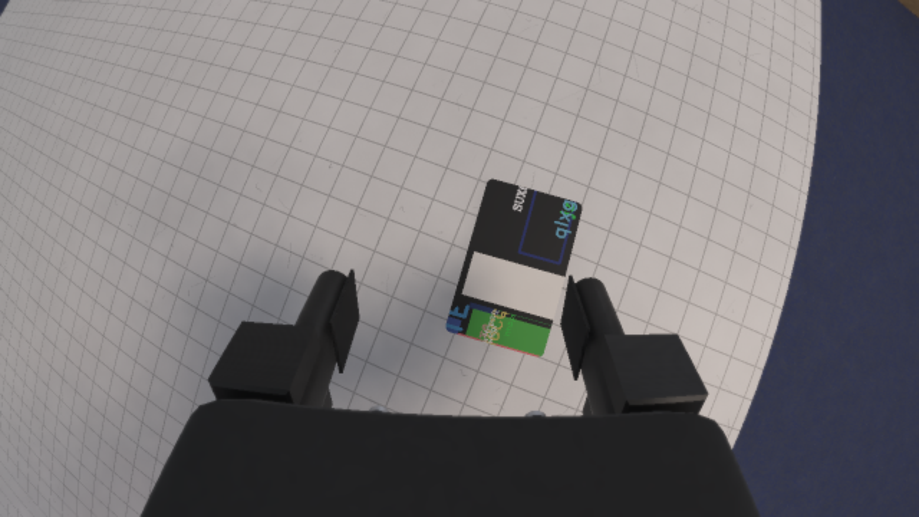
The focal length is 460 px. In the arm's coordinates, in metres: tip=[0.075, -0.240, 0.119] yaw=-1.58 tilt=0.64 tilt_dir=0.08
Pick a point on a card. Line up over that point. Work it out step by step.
Card: pixel (514, 267)
Where the gripper would land, going straight down: (471, 301)
Offset right in the image ≈ 0.022 m
Offset up in the image ≈ 0.018 m
Image right, in the arm's axes = (cos(yaw), sin(yaw)) = (cos(-1.58), sin(-1.58)) = (-0.009, -1.000)
Image up, in the arm's axes = (-sin(yaw), cos(yaw)) = (1.000, -0.009)
Move = offset right × image right + offset up × image up = 0.022 × (-0.009, -1.000) + 0.018 × (1.000, -0.009) = (0.018, -0.022) m
Goal = tip + move = (0.075, -0.240) + (0.018, -0.022) = (0.093, -0.262) m
Length of the move = √(0.018² + (-0.022)²) = 0.028 m
Already lined up (within 0.02 m)? 0.028 ≥ 0.02, so no
